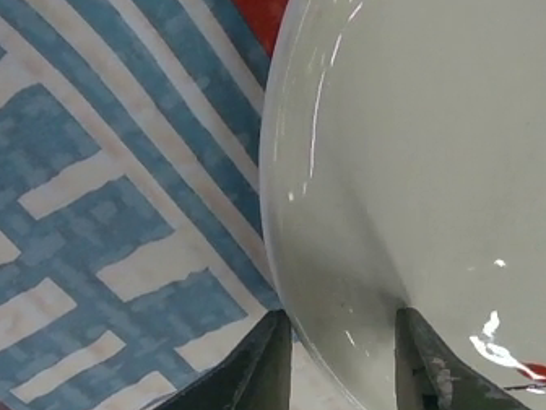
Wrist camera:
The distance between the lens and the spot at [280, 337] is 12.4 cm.
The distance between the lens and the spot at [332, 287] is 14.2 cm.
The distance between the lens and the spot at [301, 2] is 11.1 cm.
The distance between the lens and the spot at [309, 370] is 17.1 cm.
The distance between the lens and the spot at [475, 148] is 12.7 cm.
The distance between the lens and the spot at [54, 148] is 14.1 cm.
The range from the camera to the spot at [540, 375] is 15.3 cm.
